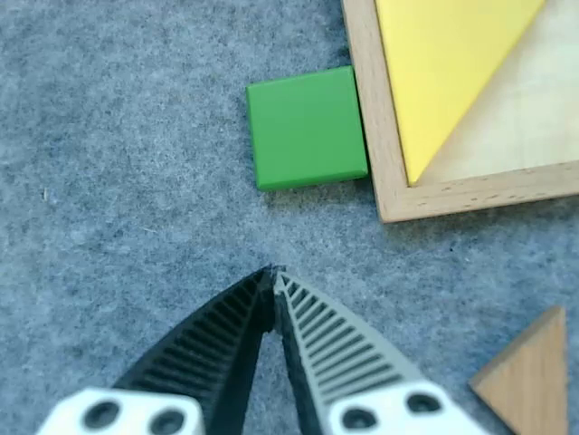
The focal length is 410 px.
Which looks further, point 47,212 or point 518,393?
point 47,212

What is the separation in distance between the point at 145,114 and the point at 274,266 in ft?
0.225

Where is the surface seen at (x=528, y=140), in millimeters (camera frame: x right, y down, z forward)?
(72, -23, 123)

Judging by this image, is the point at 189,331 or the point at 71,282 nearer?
the point at 189,331

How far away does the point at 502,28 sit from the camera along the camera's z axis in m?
0.119

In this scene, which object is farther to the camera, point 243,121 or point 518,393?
point 243,121

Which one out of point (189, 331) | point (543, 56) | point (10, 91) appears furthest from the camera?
point (10, 91)

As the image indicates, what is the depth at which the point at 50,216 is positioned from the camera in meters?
0.142

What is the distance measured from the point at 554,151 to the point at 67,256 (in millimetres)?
159

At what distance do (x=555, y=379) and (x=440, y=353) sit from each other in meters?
0.030

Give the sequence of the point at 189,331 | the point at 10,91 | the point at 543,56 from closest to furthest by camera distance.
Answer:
the point at 189,331 < the point at 543,56 < the point at 10,91

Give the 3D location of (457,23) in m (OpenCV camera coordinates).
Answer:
(0.049, -0.057, 0.121)

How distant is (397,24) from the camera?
0.123m

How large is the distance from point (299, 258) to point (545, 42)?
3.95 inches

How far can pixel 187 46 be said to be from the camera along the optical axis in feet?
0.462

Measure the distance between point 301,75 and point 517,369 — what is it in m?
0.105

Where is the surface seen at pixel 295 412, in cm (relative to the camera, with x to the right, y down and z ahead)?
(0.2, 6.0, 12.6)

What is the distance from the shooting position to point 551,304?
12.0 centimetres

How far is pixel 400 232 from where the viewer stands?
5.00 inches

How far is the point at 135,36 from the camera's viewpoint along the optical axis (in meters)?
0.144

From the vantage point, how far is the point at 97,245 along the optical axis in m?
0.139

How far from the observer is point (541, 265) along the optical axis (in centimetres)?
12.1

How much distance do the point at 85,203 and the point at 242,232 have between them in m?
0.056
